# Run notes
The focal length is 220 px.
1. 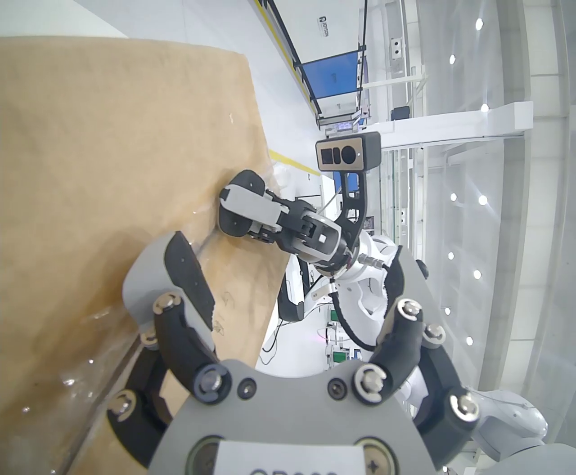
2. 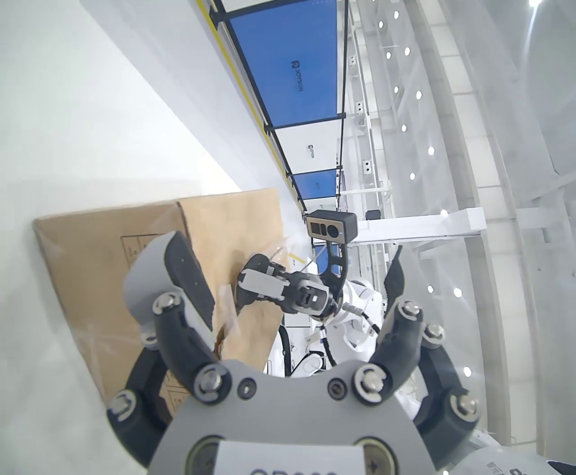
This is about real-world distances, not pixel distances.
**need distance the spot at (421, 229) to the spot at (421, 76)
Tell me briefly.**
That's roughly 4.06 meters.

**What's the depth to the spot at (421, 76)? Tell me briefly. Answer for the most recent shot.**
I'd estimate 5.37 meters.

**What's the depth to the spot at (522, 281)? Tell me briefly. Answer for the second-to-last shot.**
Maybe 4.68 meters.

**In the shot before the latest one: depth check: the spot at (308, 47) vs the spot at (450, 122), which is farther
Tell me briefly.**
The more distant is the spot at (450, 122).

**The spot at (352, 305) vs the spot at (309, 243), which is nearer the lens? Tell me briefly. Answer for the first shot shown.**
The spot at (309, 243), it seems.

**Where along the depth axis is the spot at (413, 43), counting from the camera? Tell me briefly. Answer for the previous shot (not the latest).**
Its depth is about 4.72 meters.

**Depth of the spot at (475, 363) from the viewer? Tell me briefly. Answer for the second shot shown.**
Approximately 4.91 meters.

